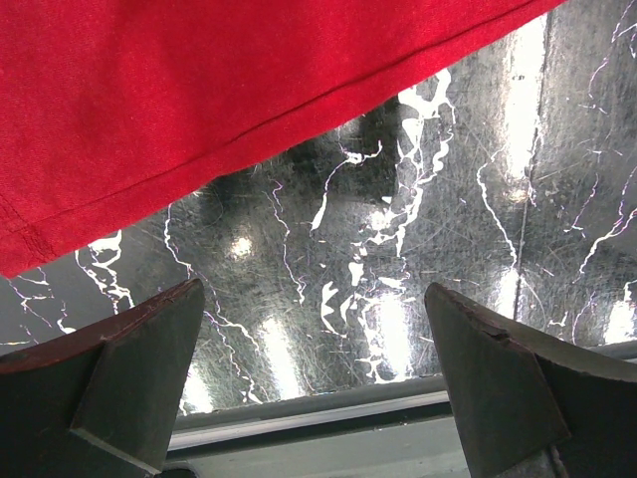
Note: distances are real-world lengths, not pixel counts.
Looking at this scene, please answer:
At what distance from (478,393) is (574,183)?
0.426ft

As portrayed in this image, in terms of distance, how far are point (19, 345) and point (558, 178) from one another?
0.291 metres

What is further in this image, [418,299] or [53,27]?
[418,299]

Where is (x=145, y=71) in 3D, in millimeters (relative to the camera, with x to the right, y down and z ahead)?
(-64, -63, 141)

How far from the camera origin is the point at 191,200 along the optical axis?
0.574 ft

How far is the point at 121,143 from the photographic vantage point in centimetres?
15.3

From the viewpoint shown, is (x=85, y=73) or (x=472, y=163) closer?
(x=85, y=73)

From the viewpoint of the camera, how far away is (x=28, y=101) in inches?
5.71

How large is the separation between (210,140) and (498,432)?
13.6cm

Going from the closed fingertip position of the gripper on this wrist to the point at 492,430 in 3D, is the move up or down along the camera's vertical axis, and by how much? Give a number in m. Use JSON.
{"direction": "down", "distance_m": 0.027}

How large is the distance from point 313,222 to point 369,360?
3.93 inches

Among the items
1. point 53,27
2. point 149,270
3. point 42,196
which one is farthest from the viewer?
point 149,270

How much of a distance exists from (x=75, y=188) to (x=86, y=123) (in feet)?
0.095

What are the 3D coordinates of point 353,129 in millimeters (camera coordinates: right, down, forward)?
(14, -47, 163)

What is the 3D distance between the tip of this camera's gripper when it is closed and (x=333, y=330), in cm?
7.6

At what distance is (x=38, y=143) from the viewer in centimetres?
15.2

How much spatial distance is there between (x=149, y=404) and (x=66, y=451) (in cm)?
3.3

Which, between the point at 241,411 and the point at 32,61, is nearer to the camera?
the point at 32,61

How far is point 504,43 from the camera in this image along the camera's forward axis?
149mm

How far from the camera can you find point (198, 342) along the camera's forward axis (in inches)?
8.55

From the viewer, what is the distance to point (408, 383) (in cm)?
24.7

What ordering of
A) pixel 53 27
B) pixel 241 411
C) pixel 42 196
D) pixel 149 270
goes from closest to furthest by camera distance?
pixel 53 27 → pixel 42 196 → pixel 149 270 → pixel 241 411

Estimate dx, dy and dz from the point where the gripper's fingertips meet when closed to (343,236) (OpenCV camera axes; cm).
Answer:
(1.3, -2.2, 3.9)

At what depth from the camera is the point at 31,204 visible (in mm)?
163

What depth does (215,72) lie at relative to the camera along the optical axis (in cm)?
14.3

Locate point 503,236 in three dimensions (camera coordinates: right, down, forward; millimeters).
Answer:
(92, -3, 194)

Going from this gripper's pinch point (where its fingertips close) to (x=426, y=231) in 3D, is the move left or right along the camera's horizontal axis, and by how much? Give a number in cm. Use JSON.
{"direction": "right", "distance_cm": 5.4}
